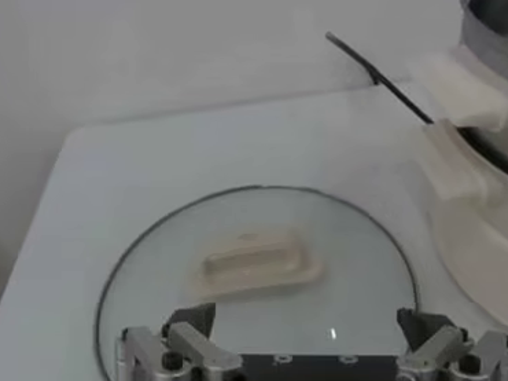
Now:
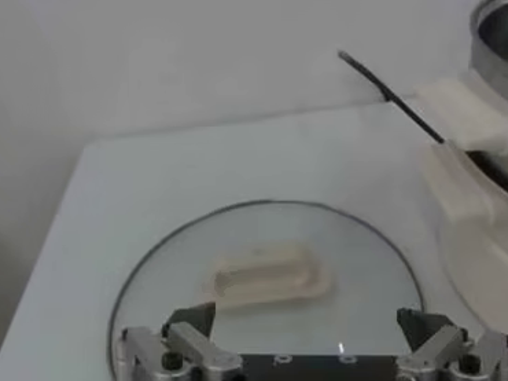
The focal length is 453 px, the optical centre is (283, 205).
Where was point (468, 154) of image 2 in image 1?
[460, 132]
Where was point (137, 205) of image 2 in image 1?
[123, 193]
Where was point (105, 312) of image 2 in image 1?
[91, 303]
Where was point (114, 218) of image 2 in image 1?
[99, 206]
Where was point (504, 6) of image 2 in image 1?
out of view
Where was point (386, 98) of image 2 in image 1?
[375, 81]
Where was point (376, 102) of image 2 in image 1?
[366, 86]
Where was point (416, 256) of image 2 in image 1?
[408, 239]
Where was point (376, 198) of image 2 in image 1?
[367, 182]
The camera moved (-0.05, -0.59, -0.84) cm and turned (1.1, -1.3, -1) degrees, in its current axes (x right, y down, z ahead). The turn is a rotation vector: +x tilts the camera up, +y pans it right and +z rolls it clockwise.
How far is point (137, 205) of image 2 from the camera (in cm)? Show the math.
Match in image 1: (123, 193)
Lens distortion: small
Corrected for the turn = (123, 193) rotated by (-1.1, 1.3, 1) degrees = (135, 199)
Shift in y = 199 - 205 = -6 px, too small to triangulate
Estimated depth ~ 52.6 cm
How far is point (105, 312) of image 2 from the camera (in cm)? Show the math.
Match in image 1: (91, 303)
Lens distortion: small
Corrected for the turn = (91, 303) rotated by (-1.1, 1.3, 1) degrees = (100, 308)
Shift in x = 100 - 105 = -5 px, too small to triangulate
Estimated depth ~ 41.9 cm
